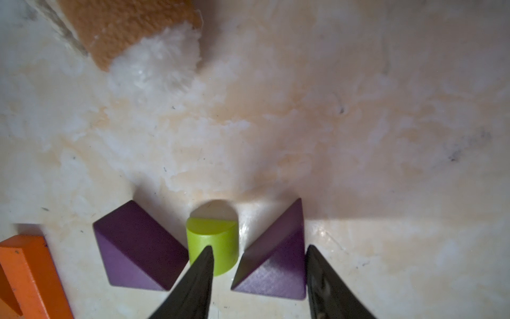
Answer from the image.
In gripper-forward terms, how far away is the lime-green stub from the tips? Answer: 1.6cm
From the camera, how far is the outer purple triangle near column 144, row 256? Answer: 11.2cm
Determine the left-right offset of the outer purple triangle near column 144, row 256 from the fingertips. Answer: Left 7.0cm
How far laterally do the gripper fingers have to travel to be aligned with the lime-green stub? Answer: Left 2.4cm
